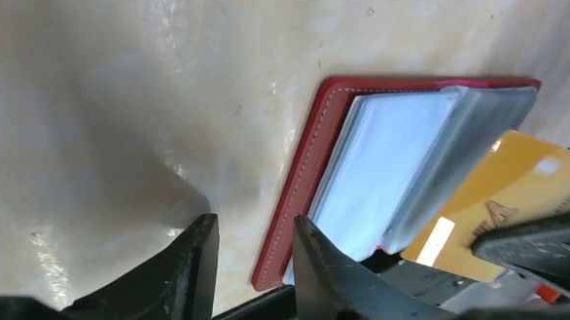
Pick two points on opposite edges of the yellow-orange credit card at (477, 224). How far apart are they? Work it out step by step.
Real size ≈ 8.5 cm
Edge pixels: (429, 265), (566, 149)
Size in pixels = √((566 − 429)² + (265 − 149)²) = 180 px
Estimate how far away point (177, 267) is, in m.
0.093
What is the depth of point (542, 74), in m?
0.229
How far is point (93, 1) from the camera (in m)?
0.088
